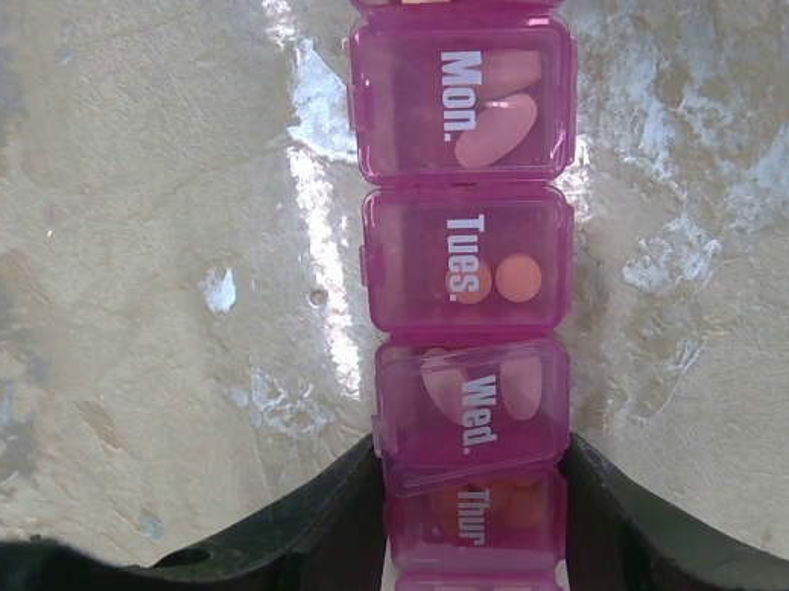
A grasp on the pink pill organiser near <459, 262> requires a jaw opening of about 2.8 cm.
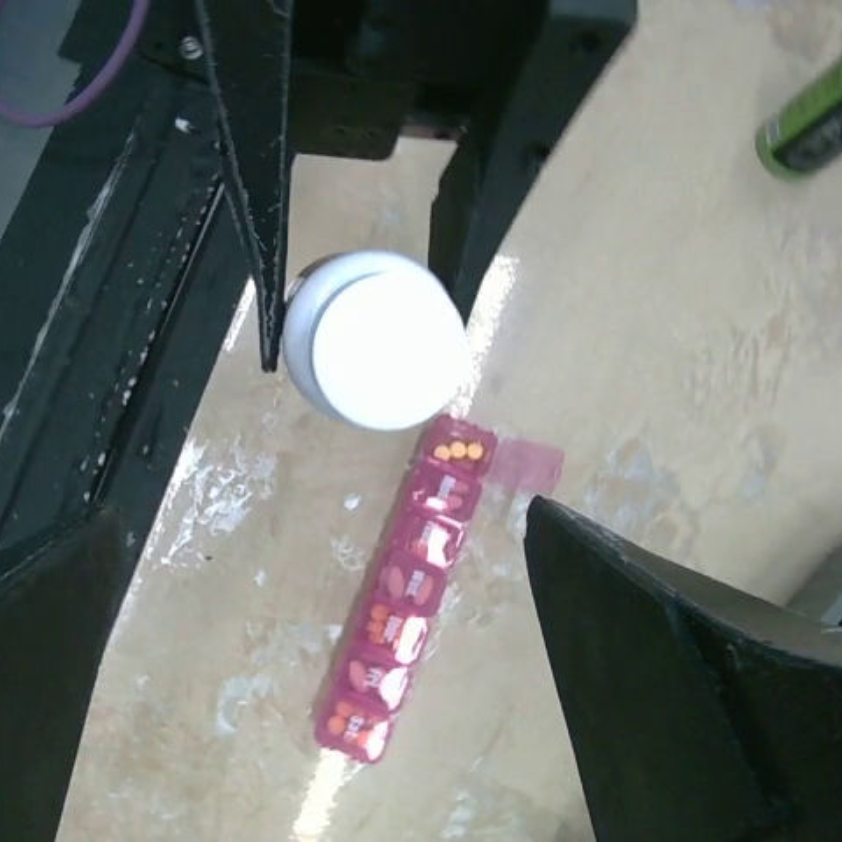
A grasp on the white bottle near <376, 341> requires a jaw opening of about 5.0 cm.
